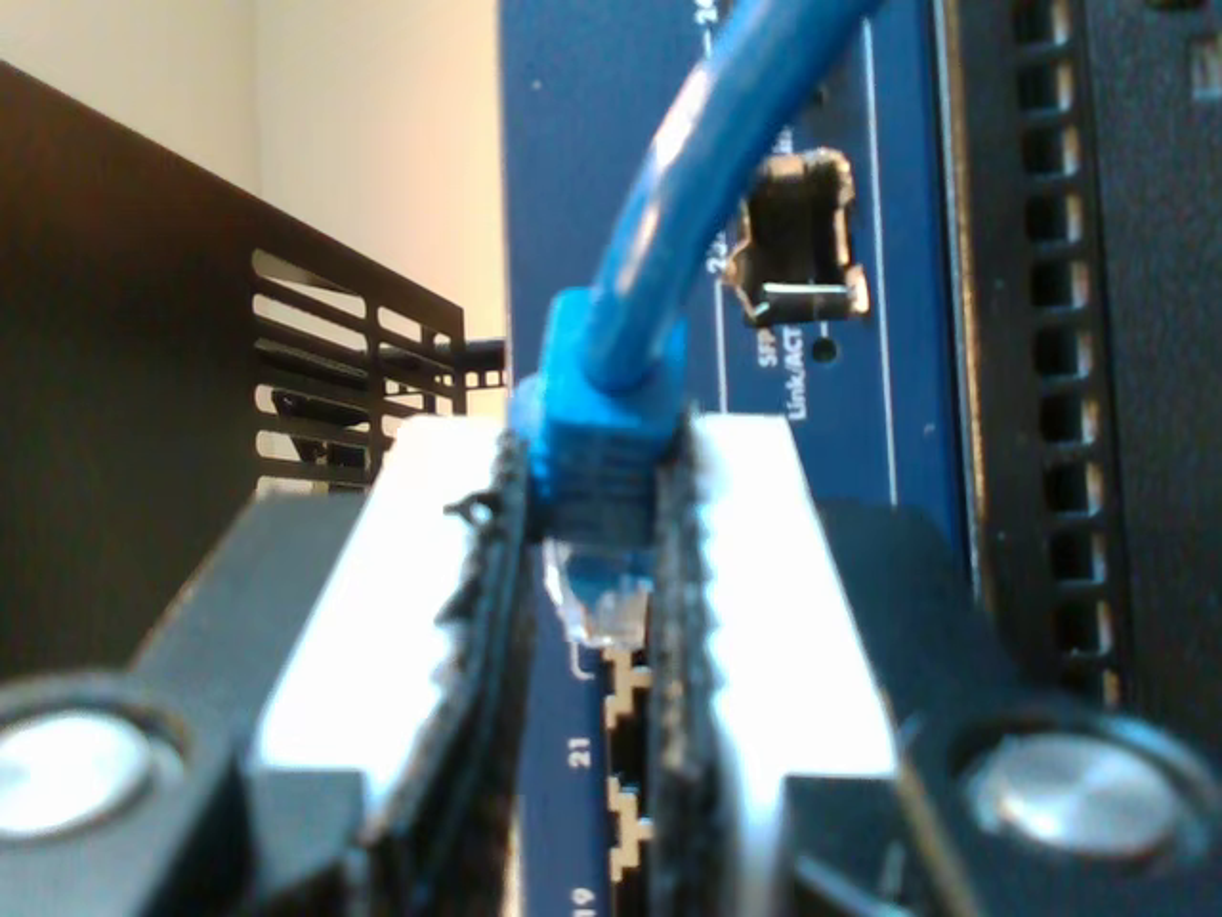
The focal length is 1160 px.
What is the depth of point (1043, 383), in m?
0.10
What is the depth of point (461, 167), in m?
2.20
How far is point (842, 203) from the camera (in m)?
0.11
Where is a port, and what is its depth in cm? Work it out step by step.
Position in the image: (791, 268)
Endpoints: (779, 155), (800, 322)
Size in the image = sqrt((800 - 779)^2 + (322 - 155)^2) = 168 px
True size ≈ 1.7 cm
Depth = focal length * true size / size in the image = 1160 * 1.7 / 168 = 11.7 cm
